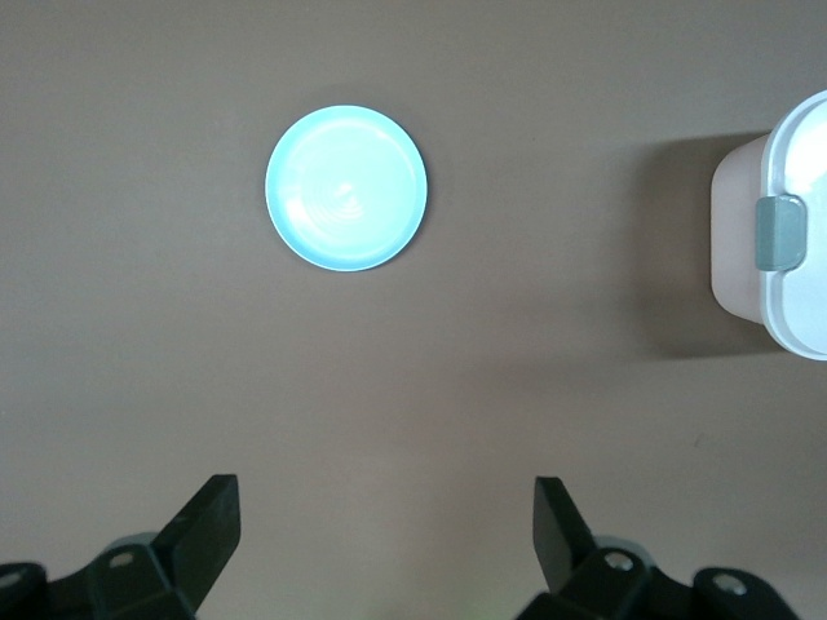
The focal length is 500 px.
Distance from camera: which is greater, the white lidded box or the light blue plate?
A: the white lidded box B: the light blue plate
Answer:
B: the light blue plate
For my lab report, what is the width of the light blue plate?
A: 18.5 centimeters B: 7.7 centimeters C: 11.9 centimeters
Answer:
A: 18.5 centimeters
